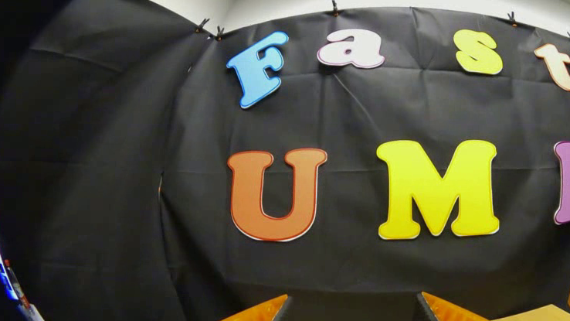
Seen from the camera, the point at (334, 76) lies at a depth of 64.4 centimeters.
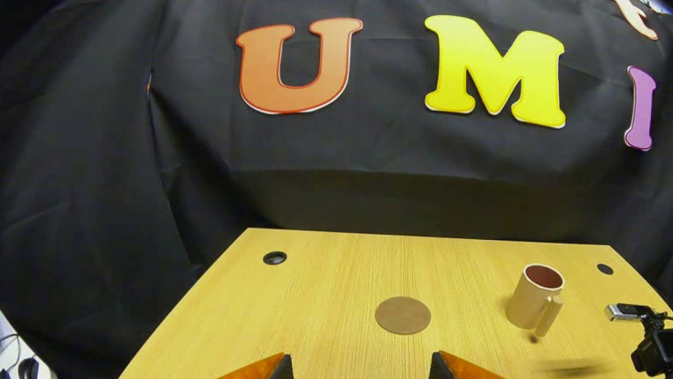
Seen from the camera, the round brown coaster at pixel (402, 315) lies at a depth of 35.0 centimeters.
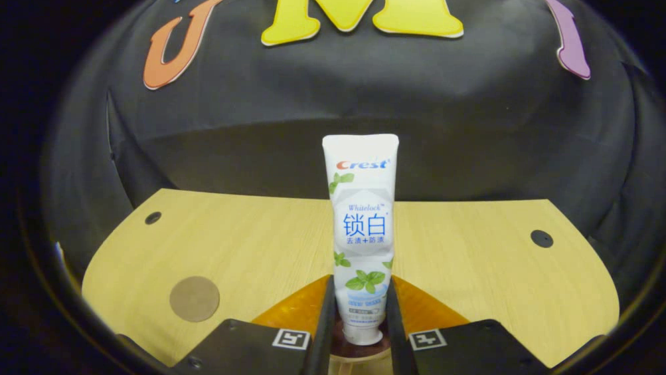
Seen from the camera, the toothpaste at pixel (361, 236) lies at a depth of 11.7 centimeters.
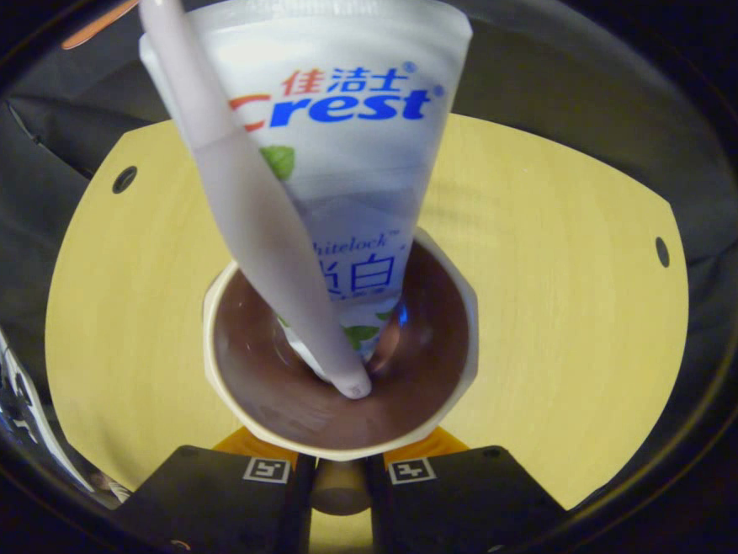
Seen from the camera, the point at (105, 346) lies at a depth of 21.3 centimeters.
